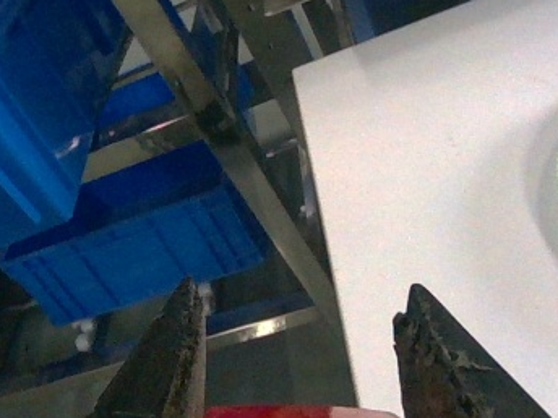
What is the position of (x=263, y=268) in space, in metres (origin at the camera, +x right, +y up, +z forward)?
(-0.026, -0.095, 1.074)

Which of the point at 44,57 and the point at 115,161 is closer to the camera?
the point at 44,57

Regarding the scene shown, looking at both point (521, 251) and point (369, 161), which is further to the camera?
point (369, 161)

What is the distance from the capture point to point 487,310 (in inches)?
14.14

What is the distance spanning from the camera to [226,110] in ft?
2.199

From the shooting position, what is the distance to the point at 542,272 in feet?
1.183

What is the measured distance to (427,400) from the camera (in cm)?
8.5

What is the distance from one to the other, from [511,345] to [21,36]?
48.4cm

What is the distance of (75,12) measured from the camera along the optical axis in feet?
2.374

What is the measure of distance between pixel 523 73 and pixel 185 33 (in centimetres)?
32.6

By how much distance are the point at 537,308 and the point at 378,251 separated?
3.78 inches

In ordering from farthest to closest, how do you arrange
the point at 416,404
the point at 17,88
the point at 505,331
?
the point at 17,88, the point at 505,331, the point at 416,404

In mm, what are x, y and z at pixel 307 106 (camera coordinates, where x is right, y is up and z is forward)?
(23, 83, 518)

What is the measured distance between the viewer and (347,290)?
39.6 centimetres

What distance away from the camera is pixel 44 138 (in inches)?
22.64

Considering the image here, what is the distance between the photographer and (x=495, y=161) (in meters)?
0.416

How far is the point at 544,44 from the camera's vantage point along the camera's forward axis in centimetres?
46.2

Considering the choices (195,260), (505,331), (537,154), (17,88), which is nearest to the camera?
(505,331)

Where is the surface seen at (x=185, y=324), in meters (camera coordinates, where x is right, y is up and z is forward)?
(-0.012, -0.015, 0.084)

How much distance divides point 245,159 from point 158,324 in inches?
25.31

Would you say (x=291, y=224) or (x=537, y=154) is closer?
(x=537, y=154)

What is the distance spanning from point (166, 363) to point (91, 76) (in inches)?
27.48

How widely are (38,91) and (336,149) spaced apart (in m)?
0.295
